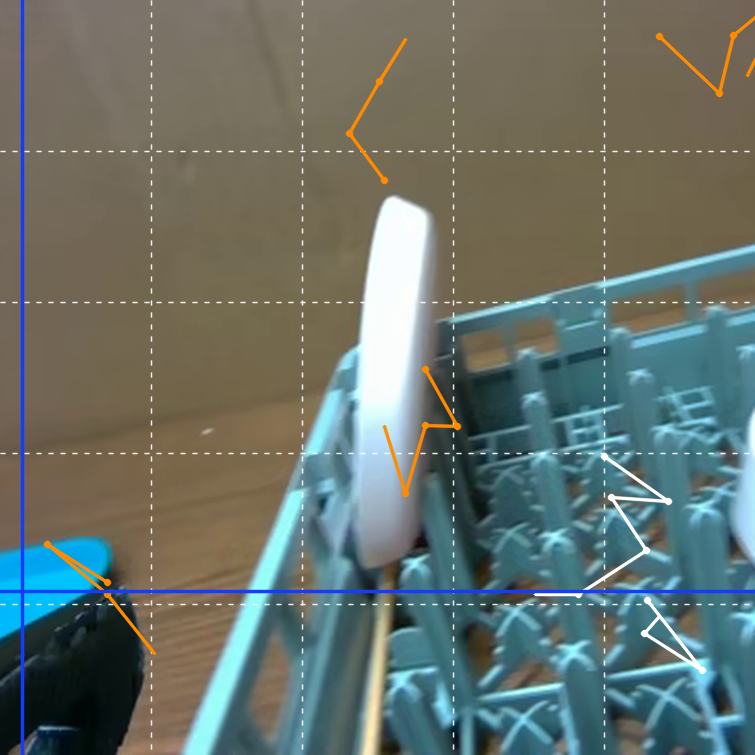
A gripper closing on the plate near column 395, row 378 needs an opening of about 28mm.
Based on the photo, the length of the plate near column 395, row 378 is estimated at 162mm.
